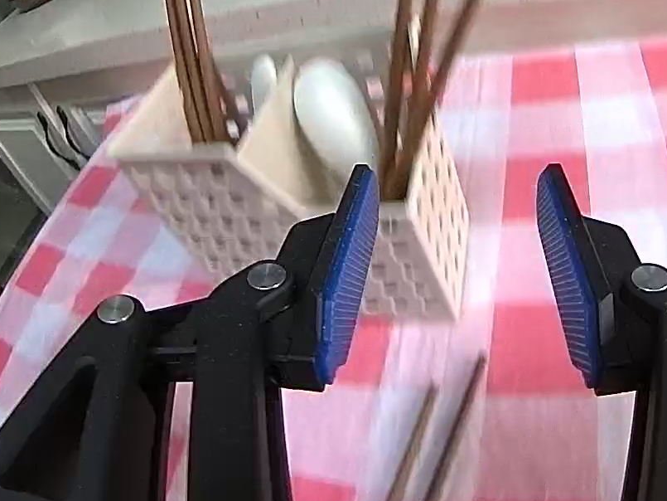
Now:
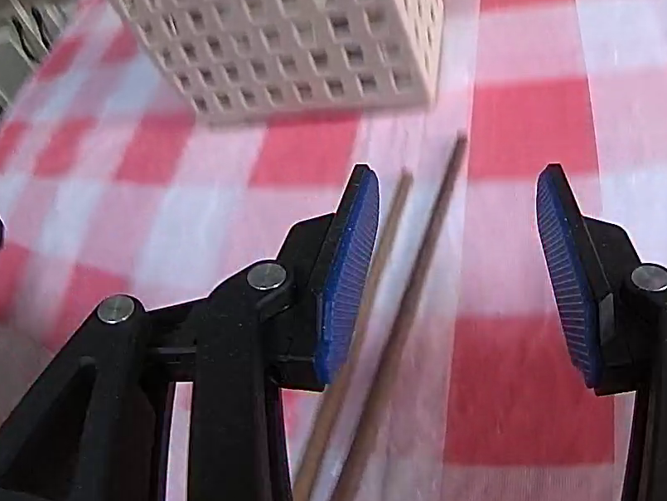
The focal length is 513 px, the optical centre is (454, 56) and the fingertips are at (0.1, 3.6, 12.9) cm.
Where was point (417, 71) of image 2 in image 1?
[444, 299]
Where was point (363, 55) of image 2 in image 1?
[397, 288]
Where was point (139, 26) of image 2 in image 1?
[188, 239]
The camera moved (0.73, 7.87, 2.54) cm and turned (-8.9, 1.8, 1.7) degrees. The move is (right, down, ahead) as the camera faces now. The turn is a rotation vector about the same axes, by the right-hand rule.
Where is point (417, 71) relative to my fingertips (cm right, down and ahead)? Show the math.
Match in image 1: (444, 299)
Lens distortion: too large to triangulate
Depth by eye ~ 23.0 cm
Right of the camera = (x - centre x) * depth / focal length = (417 - 454) * 23.0 / 513 = -1.7 cm
Down from the camera = (y - centre y) * depth / focal length = (71 - 56) * 23.0 / 513 = 0.7 cm
Offset = (right, down, depth) - fingertips = (-1.7, 0.7, 23.0) - (0.1, 3.6, 12.9) = (-1.8, -2.9, 10.1) cm
Between the fingers? no
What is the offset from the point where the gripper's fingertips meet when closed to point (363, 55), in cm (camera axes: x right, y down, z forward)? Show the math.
Match in image 1: (397, 288)
Lens distortion: too large to triangulate
Depth by eye ~ 22.4 cm
Right of the camera = (x - centre x) * depth / focal length = (363 - 454) * 22.4 / 513 = -4.0 cm
Down from the camera = (y - centre y) * depth / focal length = (55 - 56) * 22.4 / 513 = 0.0 cm
Offset = (right, down, depth) - fingertips = (-4.0, 0.0, 22.4) - (0.1, 3.6, 12.9) = (-4.1, -3.6, 9.5) cm
Between the fingers? no
